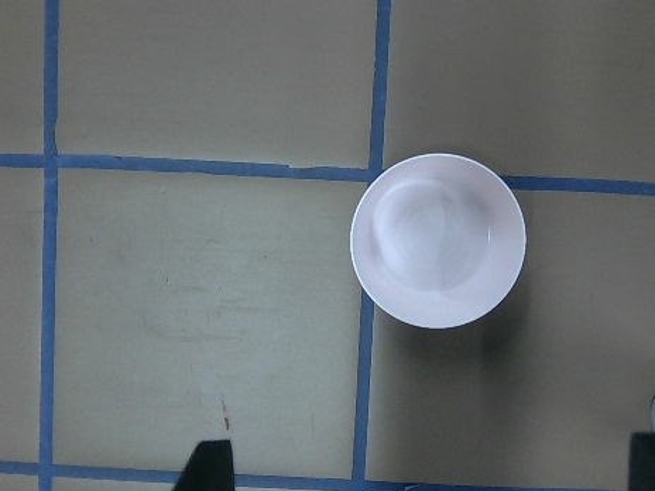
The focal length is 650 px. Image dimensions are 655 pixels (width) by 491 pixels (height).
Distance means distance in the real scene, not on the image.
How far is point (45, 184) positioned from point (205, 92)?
5.39 inches

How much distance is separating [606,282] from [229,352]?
28.8 cm

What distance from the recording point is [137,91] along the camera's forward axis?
19.11 inches

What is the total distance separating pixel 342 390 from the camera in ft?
1.65

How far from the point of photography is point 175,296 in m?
0.50

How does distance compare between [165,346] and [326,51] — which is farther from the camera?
[165,346]

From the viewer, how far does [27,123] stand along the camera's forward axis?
49.4cm

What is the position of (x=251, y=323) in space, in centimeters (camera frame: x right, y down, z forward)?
(-5.6, 5.9, 50.1)

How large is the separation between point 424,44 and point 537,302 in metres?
0.21

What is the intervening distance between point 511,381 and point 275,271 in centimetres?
19.6

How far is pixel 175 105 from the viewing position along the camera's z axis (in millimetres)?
485

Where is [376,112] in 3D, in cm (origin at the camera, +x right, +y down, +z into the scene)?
(3.6, -9.8, 47.4)

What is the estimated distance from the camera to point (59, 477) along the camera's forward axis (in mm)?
527

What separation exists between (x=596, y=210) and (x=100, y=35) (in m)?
0.38

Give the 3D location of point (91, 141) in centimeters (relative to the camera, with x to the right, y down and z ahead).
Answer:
(-17.3, -7.7, 49.3)

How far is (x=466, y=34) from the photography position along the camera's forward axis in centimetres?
46.2

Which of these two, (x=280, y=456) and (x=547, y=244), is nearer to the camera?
(x=547, y=244)

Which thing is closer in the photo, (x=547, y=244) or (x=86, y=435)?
(x=547, y=244)

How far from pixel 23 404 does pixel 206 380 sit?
14.2 cm

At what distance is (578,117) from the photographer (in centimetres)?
46.4

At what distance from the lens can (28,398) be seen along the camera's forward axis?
1.710 ft
